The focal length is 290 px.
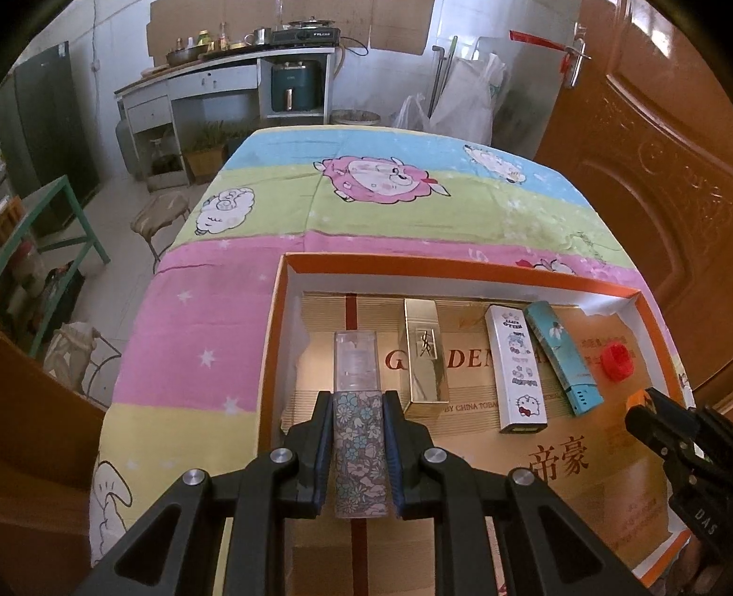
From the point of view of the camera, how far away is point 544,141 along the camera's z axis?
0.722 meters

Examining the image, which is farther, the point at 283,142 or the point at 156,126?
the point at 156,126

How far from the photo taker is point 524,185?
1.086ft

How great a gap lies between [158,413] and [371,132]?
0.412 metres

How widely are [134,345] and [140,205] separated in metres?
1.820

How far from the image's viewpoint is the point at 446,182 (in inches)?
11.42

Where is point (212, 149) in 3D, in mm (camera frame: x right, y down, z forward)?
(-842, -848, 1298)

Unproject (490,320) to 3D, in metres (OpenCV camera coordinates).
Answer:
(0.075, 0.012, 0.164)

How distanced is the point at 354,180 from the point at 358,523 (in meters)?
0.274

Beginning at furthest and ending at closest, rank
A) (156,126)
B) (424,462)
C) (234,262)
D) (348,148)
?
(156,126) > (348,148) > (234,262) > (424,462)

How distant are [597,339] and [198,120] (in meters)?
1.964

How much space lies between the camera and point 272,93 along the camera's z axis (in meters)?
1.168

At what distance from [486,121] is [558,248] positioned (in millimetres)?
1105

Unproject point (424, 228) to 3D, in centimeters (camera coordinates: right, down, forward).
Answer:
(4.8, -5.8, 23.0)

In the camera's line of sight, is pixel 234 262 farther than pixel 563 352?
Yes

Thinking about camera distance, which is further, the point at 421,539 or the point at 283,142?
the point at 283,142

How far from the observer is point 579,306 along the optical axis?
0.190 metres

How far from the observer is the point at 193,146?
4.327 feet

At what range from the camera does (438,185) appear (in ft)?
0.924

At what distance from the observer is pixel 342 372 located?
0.119 meters

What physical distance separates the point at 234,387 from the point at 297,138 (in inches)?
13.31

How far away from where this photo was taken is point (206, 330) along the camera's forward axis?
0.149 metres

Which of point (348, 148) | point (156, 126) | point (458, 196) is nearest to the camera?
point (458, 196)
